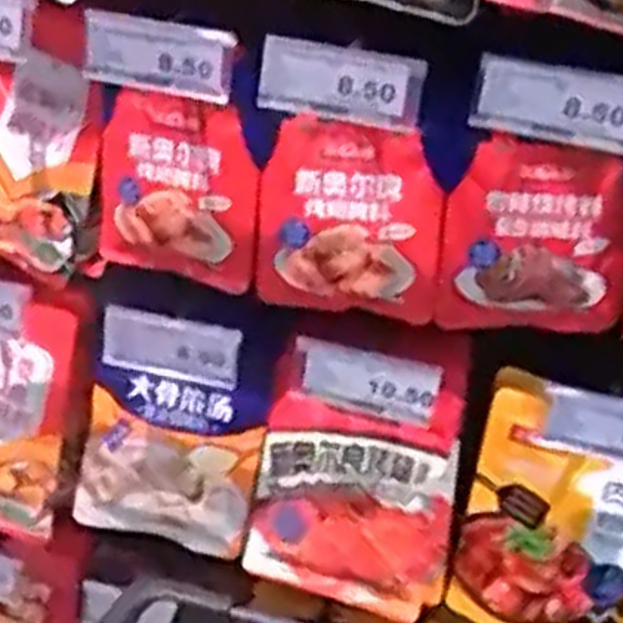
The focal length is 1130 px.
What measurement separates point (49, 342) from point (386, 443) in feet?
0.903

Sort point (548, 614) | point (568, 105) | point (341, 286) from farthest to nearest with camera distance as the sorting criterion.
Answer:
point (548, 614), point (341, 286), point (568, 105)

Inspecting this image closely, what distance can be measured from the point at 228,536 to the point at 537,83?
45.2cm

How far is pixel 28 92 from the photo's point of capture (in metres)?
0.867

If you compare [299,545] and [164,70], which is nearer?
[164,70]

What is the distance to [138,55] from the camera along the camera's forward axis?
28.61 inches

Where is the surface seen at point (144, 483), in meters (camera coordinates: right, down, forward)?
(-0.136, 0.138, 0.924)

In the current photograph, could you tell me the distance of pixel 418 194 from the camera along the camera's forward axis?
79.6 cm

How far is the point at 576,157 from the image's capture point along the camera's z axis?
2.480ft

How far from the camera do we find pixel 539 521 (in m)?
0.885

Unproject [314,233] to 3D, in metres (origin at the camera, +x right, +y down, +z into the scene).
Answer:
(0.002, -0.056, 0.809)

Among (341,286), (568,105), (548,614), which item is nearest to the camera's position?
(568,105)

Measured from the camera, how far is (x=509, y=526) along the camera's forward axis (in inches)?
34.96

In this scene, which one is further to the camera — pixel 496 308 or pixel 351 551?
pixel 351 551

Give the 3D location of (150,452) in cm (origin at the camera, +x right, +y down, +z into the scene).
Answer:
(-12.9, 11.2, 91.2)

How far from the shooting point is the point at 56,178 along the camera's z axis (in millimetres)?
867

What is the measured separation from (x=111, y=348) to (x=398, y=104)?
288 millimetres

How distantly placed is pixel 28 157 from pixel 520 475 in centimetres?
44.9

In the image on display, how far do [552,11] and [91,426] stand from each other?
0.493m

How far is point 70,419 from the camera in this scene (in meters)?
0.947

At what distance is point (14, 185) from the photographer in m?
0.880

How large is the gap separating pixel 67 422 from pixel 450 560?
0.327 metres
